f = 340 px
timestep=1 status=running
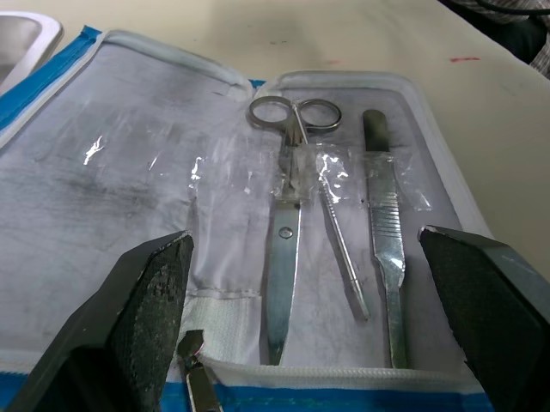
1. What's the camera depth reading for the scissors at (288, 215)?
11.3 cm
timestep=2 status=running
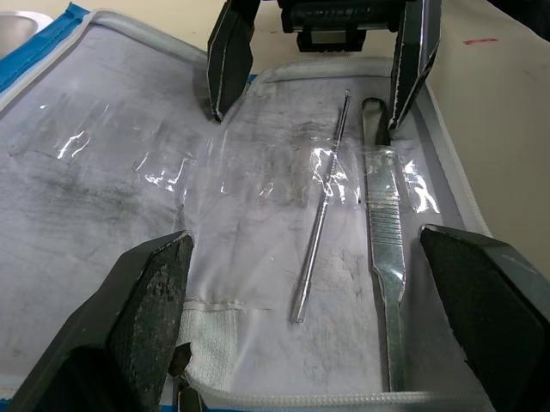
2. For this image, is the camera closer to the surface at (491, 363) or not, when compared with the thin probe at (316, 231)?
Yes
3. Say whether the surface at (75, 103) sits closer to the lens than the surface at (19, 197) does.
No
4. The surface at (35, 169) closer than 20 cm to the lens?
Yes
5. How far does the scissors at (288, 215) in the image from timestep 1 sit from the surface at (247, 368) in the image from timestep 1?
5.0 cm
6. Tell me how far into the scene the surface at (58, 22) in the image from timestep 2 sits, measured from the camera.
15.0 cm
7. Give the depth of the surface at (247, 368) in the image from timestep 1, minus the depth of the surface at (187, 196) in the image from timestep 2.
-3.6 cm
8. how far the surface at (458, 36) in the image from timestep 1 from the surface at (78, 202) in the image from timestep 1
26.9 cm
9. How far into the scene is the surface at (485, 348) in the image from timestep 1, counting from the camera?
7.0 cm
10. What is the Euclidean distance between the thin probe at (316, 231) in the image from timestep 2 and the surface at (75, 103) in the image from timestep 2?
9.7 cm
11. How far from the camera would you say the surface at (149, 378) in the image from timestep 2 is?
6.5 cm
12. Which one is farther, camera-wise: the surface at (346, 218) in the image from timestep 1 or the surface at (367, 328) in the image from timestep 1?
The surface at (346, 218) in the image from timestep 1
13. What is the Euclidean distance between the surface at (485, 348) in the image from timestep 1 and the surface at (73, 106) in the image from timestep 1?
15.0 cm
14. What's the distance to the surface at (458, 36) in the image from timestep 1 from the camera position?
24.4 cm
